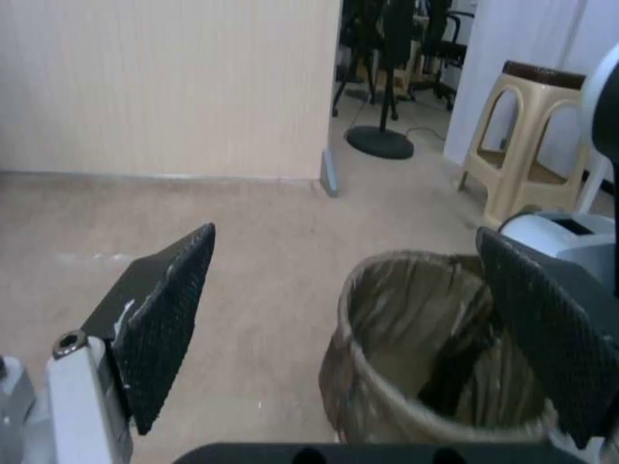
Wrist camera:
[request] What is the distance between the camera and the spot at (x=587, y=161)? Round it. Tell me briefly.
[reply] About 46 inches from the camera.
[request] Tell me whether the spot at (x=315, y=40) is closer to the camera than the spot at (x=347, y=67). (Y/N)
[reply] Y.
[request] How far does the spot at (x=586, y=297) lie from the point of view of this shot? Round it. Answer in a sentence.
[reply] The depth is 3 inches.
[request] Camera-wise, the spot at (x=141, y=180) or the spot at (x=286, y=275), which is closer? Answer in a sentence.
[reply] That's the spot at (x=286, y=275).
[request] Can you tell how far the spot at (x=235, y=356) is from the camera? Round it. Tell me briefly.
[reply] Roughly 25 inches.
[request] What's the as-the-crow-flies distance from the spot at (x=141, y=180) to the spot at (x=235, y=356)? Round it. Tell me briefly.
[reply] ~30 inches
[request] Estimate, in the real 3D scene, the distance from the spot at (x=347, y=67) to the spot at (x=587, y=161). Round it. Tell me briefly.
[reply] About 82 inches, straight-line.
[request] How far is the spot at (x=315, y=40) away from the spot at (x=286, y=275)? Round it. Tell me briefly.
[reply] Roughly 27 inches in a straight line.
